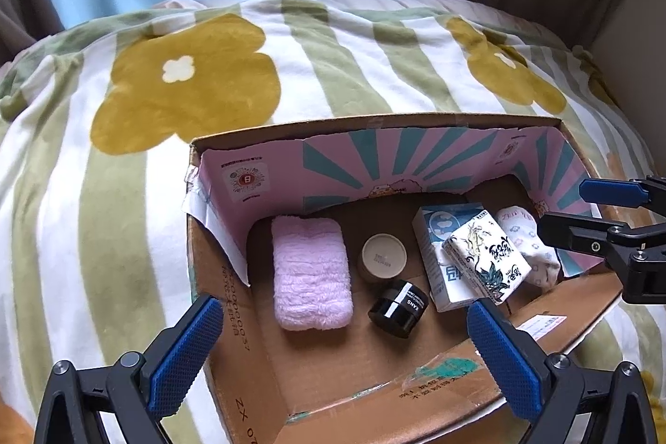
Given that the floral white pack at pixel [528, 244] won't move, must the beige round jar at pixel [384, 255] go left or right to reach it? -> right
For a robot that picked up the open cardboard box at pixel [247, 409], which way would it carry it to reach the black jar at pixel [399, 307], left or right in the frame? -> right
Moving the open cardboard box at pixel [247, 409] horizontally to reach the white printed tissue pack at pixel [486, 265]: right or left? -> right
On the screen, to get to the open cardboard box at pixel [247, 409], which vertical direction does the blue-white tissue box at pixel [433, 248] need to take? -> down
Which way does the open cardboard box at pixel [247, 409] have to go in the picture to reach the floral white pack at pixel [528, 244]? Up or down? -> up
Express, in the camera's frame, the shift needed to bring the pink towel at pixel [309, 274] to the location of the blue-white tissue box at pixel [433, 248]: left/right, up/down, forward/back. In centimetres, please. Count right and up and forward as positive. -> 9.2, 1.3, 3.0
Answer farther or closer: relative to the camera, which way must the open cardboard box at pixel [247, 409] move to reach the black jar at pixel [399, 307]? -> farther
Measured from the camera, is the beige round jar at pixel [384, 255] closer or farther than the open cardboard box at pixel [247, 409]? -> farther
